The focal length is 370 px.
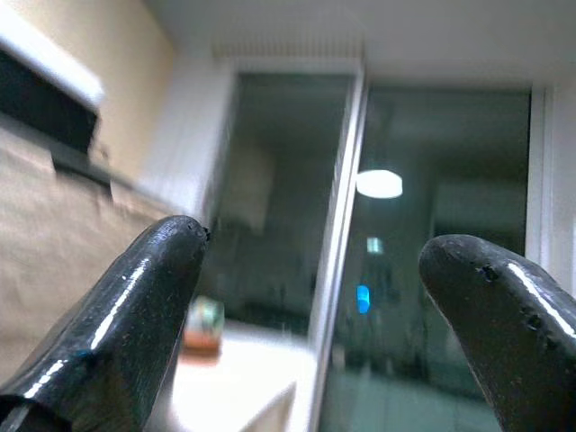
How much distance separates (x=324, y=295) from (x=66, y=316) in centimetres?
101.9

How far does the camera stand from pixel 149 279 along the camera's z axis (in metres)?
0.069

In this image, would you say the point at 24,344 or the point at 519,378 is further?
the point at 24,344

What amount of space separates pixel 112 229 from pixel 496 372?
1.166 feet

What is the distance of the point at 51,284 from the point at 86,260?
0.037m

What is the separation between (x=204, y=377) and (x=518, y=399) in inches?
32.74

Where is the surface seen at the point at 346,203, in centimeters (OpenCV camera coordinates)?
(17.6, -3.1, 114.3)

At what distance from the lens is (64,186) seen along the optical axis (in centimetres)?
29.9

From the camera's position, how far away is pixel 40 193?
11.03 inches

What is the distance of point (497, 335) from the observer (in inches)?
2.81

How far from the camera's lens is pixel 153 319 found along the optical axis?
68 millimetres

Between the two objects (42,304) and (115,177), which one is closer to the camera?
(42,304)

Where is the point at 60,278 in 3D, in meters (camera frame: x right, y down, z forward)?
(-0.193, 0.054, 0.303)

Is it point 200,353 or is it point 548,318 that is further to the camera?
point 200,353

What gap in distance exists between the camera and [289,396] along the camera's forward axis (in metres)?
0.968

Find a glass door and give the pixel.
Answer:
(396,328)

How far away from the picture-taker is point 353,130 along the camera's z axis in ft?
3.903

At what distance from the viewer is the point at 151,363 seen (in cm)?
6.9
